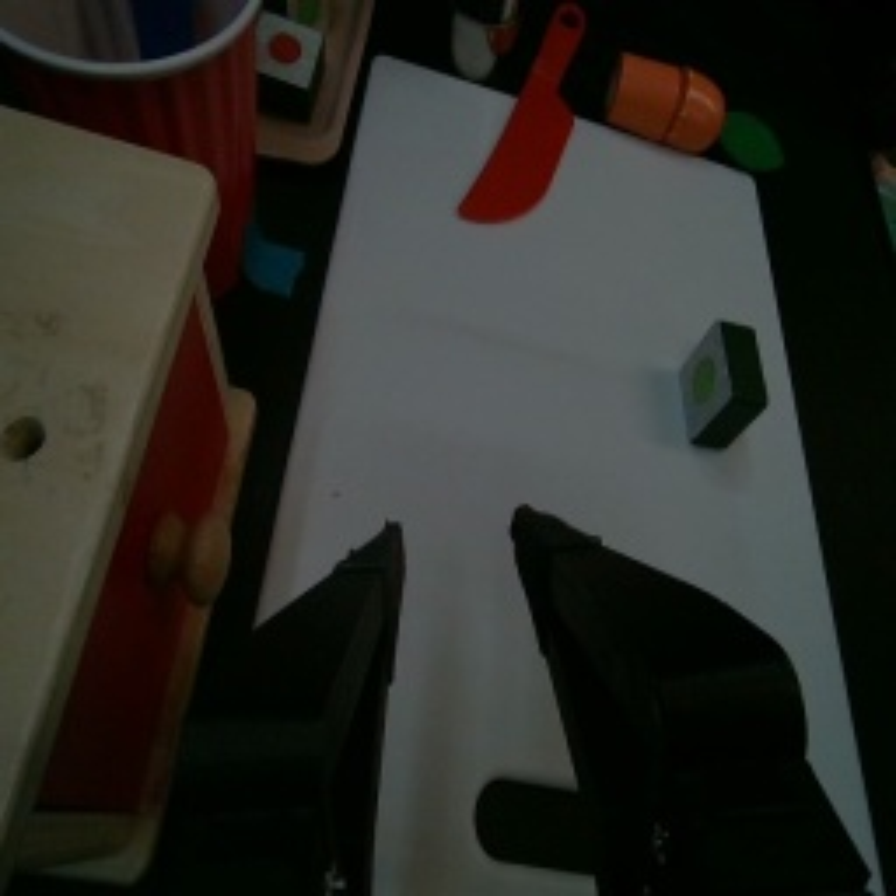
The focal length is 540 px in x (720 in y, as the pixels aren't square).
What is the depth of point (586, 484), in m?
0.262
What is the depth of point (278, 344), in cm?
25.8
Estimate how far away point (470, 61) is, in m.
0.346
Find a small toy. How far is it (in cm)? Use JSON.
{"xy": [722, 383], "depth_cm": 25.7}
